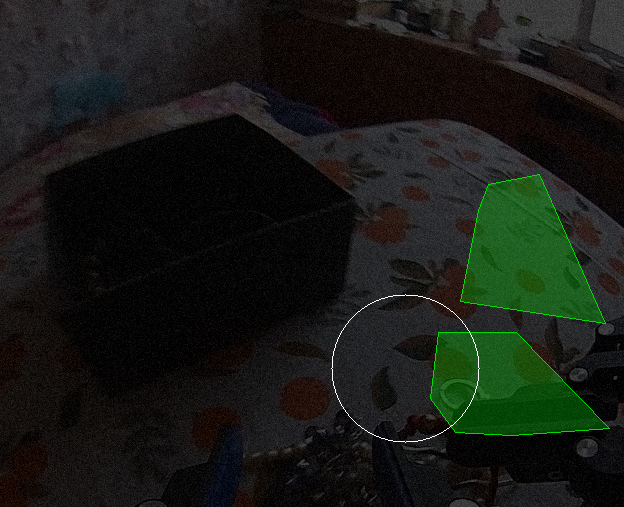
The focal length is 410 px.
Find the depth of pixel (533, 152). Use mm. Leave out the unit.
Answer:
1198
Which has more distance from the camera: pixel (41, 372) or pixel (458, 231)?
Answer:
pixel (458, 231)
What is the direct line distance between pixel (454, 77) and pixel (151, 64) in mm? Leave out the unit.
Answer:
1388
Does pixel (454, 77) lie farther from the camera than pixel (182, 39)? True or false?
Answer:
False
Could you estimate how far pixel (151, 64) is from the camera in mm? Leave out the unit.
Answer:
1747
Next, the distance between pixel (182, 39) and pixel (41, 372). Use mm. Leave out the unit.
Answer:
2036
